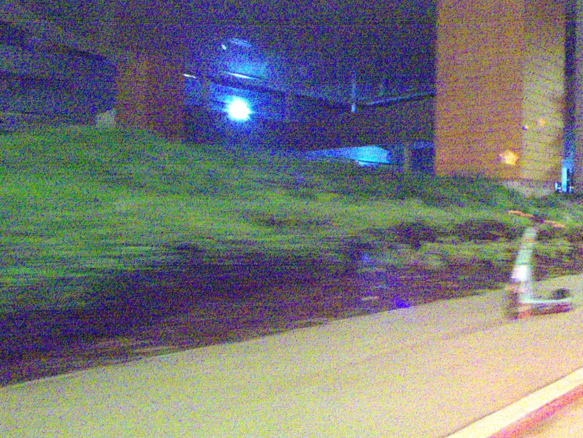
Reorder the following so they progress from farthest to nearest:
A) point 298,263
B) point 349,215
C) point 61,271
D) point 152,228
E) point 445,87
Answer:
point 445,87 > point 349,215 > point 298,263 > point 152,228 > point 61,271

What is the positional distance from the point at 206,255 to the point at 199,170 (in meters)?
3.67

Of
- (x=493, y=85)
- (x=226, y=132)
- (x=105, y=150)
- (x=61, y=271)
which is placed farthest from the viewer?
(x=226, y=132)

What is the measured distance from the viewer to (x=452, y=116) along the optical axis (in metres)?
17.6

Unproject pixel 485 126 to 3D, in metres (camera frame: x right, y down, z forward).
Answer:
(6.41, -2.93, 16.57)

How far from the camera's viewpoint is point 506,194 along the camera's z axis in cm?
1359

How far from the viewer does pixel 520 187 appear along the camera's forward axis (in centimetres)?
1588

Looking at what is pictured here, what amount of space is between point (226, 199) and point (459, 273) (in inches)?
152

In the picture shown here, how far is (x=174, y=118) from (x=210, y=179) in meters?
31.8

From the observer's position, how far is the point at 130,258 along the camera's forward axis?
4732 mm

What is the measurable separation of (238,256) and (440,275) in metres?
3.44

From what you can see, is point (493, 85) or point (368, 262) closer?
point (368, 262)

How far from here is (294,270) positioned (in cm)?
669

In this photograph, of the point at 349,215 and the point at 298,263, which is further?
the point at 349,215

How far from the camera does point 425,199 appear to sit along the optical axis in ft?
40.4

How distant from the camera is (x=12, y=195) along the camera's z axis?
4775 mm

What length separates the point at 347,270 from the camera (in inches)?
283

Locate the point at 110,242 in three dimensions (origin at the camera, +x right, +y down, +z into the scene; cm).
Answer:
(-161, 20, 464)

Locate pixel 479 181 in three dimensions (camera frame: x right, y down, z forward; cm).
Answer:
(516, -100, 1384)

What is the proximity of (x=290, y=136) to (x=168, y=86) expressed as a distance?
41.8ft

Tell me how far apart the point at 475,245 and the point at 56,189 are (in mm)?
6986

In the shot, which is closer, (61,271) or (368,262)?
(61,271)

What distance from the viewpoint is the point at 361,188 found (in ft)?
37.5
